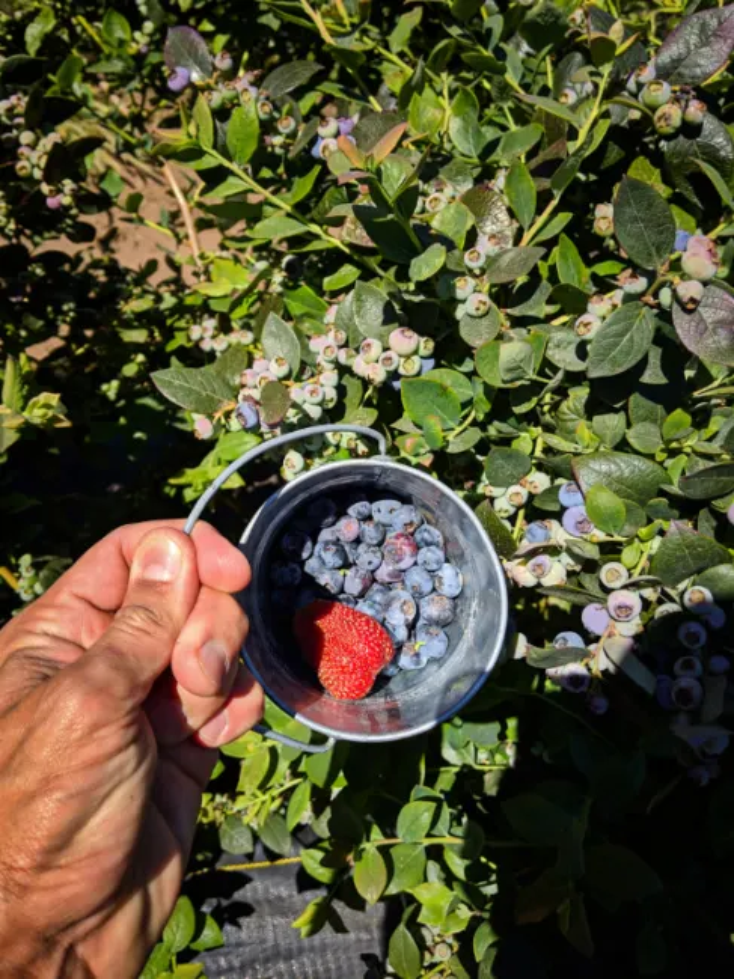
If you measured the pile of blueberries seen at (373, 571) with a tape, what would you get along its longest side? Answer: 7.5 cm
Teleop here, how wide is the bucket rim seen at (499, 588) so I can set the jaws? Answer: 10.3 cm
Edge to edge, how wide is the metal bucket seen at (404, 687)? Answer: 10.4 cm
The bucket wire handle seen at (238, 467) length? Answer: 11.3 cm
